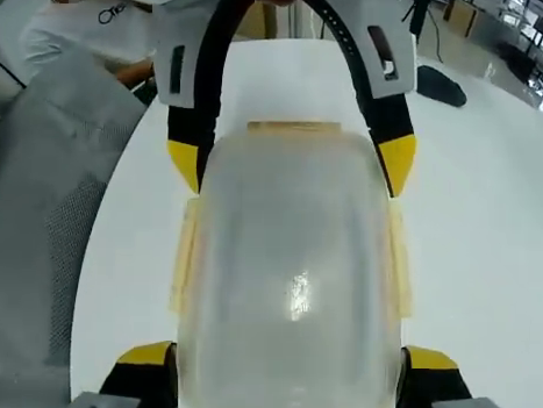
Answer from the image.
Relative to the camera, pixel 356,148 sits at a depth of 16 cm.
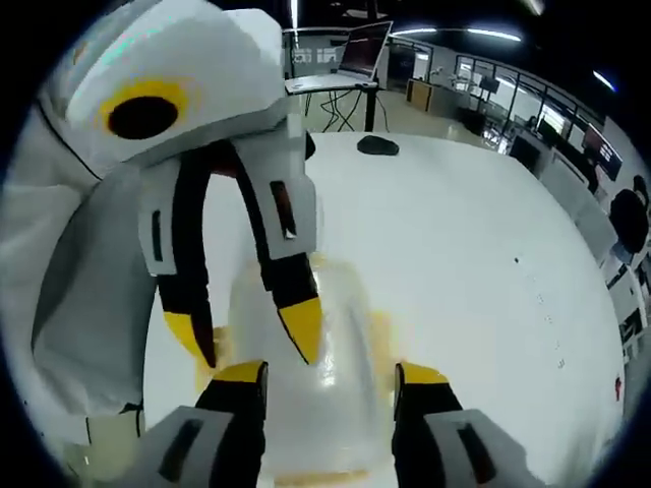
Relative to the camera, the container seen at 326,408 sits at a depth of 17 cm.
